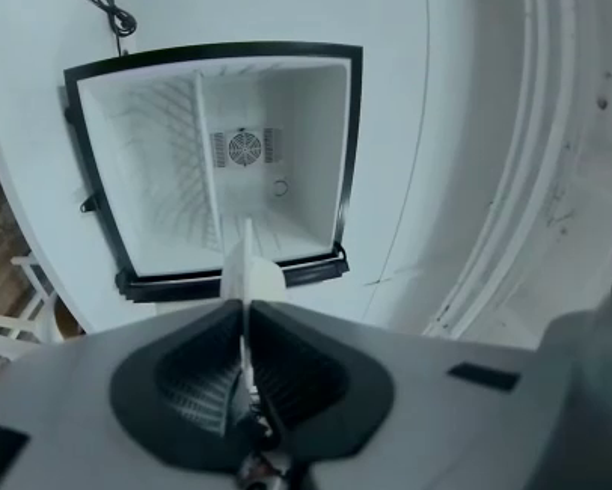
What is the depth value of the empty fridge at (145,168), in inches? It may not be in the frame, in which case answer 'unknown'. I'd estimate 16.4 inches.
